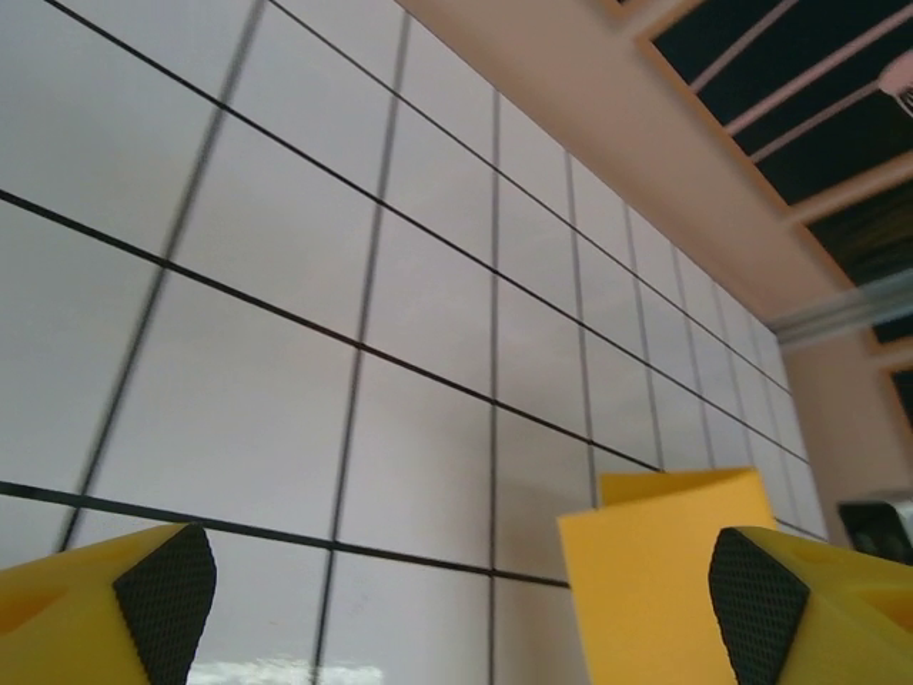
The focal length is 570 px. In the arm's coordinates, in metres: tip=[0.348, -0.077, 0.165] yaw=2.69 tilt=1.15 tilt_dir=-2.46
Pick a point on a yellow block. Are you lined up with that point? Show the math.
Yellow block: pixel (638, 552)
Where the gripper would land if lowered vertically: (154, 605)
Error right in the picture: about 0.160 m
Error up in the picture: about 0.024 m
Picture right, in the arm's axes = (cos(yaw), sin(yaw)) = (cos(2.69), sin(2.69)) = (-0.900, 0.436)
Picture up, in the arm's axes = (-sin(yaw), cos(yaw)) = (-0.436, -0.900)
Move = error right * picture right + error up * picture up = 0.160 * (-0.900, 0.436) + 0.024 * (-0.436, -0.900) = (-0.154, 0.048) m
Goal = tip + move = (0.348, -0.077) + (-0.154, 0.048) = (0.194, -0.029) m
Length of the move = sqrt((-0.154)^2 + 0.048^2) = 0.161 m
Lined up (within 0.02 m)? 0.161 >= 0.02, so no
